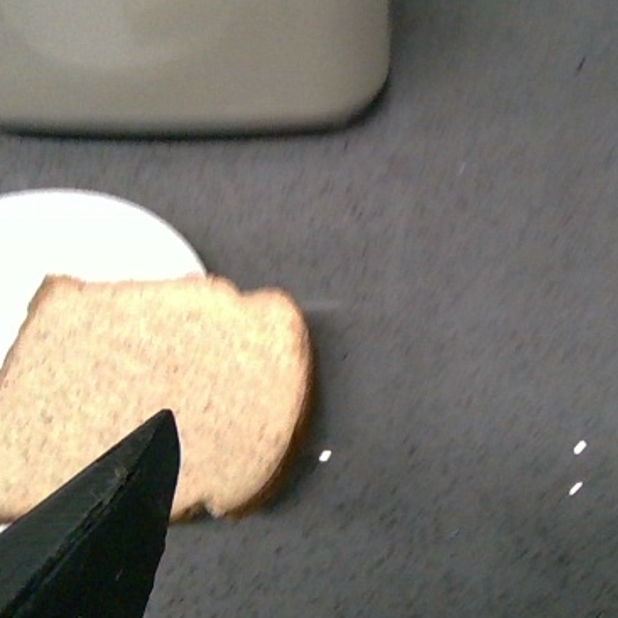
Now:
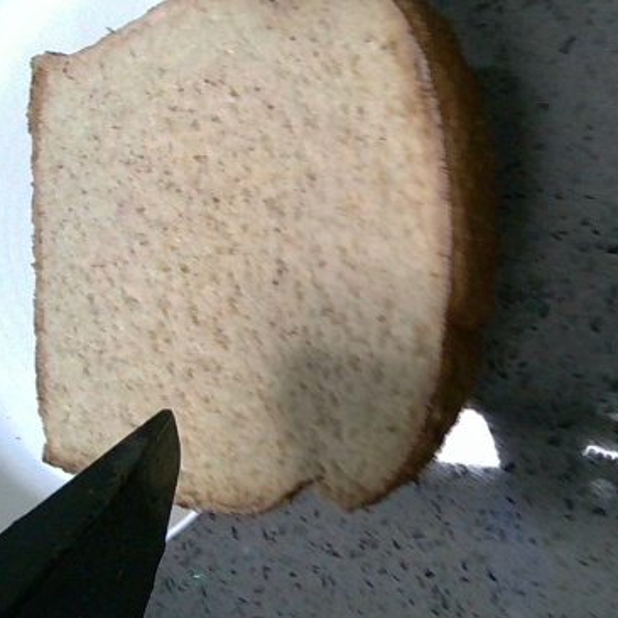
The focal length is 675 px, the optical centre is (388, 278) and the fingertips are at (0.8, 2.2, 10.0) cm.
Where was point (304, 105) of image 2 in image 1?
[243, 338]
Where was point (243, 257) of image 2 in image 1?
[186, 397]
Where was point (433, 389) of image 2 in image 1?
[281, 458]
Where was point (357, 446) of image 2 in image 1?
[233, 484]
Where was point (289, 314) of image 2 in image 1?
[208, 425]
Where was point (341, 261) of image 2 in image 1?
[244, 404]
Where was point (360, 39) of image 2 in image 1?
[278, 320]
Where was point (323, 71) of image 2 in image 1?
[256, 327]
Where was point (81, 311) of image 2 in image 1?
[31, 418]
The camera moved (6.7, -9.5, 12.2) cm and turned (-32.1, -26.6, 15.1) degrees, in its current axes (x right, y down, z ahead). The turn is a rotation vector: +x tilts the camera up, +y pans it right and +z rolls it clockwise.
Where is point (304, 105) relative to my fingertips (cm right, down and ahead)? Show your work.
In image 1: (243, 338)
Lens distortion: small
Without the rotation = (243, 338) rotated by (32.1, 26.6, -15.1) degrees = (536, -75)
Disparity in x = 536 - 304 = 232 px
Pixels from centre = 536 - 388 = 148 px
Depth = (focal length * move right - pixels from centre * move ahead) / disparity = (675 * 6.7 - 148 * 12.2) / 232 = (4522.5 - 1805.6) / 232 = 2716.9 / 232 = 11.7 cm
Right of the camera = (x - centre x) * depth / focal length = (304 - 388) * 11.7 / 675 = -1.5 cm
Down from the camera = (y - centre y) * depth / focal length = (105 - 278) * 11.7 / 675 = -3.0 cm
Offset = (right, down, depth) - fingertips = (-1.5, -3.0, 11.7) - (0.8, 2.2, 10.0) = (-2.3, -5.2, 1.7) cm
Between the fingers? no
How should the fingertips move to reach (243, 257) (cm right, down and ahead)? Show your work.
In image 1: (186, 397)
Lens distortion: small
Without the rotation = (186, 397) rotated by (32.1, 26.6, -15.1) degrees = (495, 11)
Disparity in x = 495 - 243 = 252 px
Pixels from centre = 495 - 388 = 107 px
Depth = (focal length * move right - pixels from centre * move ahead) / disparity = (675 * 6.7 - 107 * 12.2) / 252 = (4522.5 - 1305.4) / 252 = 3217.1 / 252 = 12.8 cm
Right of the camera = (x - centre x) * depth / focal length = (243 - 388) * 12.8 / 675 = -2.7 cm
Down from the camera = (y - centre y) * depth / focal length = (257 - 278) * 12.8 / 675 = -0.4 cm
Offset = (right, down, depth) - fingertips = (-2.7, -0.4, 12.8) - (0.8, 2.2, 10.0) = (-3.5, -2.6, 2.8) cm
Between the fingers? no
